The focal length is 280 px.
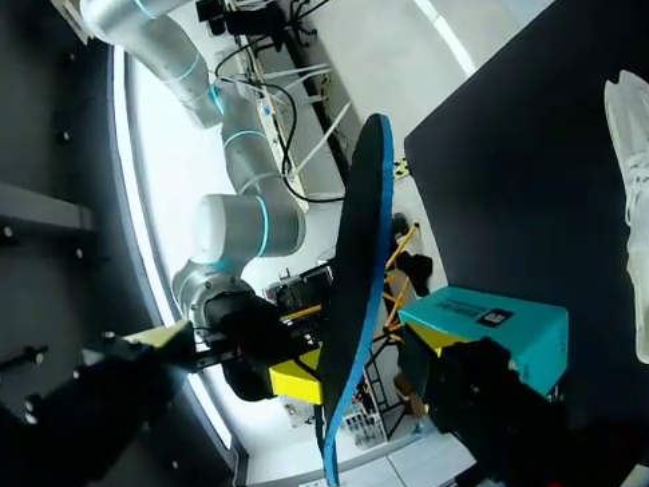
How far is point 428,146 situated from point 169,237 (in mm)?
3087

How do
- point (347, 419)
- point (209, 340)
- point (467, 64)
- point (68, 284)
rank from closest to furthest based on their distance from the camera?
1. point (209, 340)
2. point (467, 64)
3. point (68, 284)
4. point (347, 419)

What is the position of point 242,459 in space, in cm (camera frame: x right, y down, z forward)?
(-100.6, 299.9, 290.7)

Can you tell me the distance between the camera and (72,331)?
6.445ft

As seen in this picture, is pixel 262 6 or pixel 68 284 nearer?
pixel 68 284

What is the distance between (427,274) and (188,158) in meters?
2.867

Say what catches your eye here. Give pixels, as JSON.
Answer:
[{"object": "insole", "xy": [357, 276]}]

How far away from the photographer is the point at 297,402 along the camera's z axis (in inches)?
124.73

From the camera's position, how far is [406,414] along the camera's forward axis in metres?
2.999

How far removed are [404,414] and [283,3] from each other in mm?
5405

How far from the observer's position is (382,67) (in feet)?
5.764

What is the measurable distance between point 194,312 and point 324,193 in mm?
2889

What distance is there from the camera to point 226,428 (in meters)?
2.954

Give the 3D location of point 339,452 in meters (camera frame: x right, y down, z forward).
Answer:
(0.256, 2.551, 2.739)

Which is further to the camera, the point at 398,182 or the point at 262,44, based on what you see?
the point at 262,44

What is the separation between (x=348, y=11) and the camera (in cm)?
169.2

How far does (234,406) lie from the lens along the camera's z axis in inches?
121.27

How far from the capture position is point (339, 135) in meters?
3.129
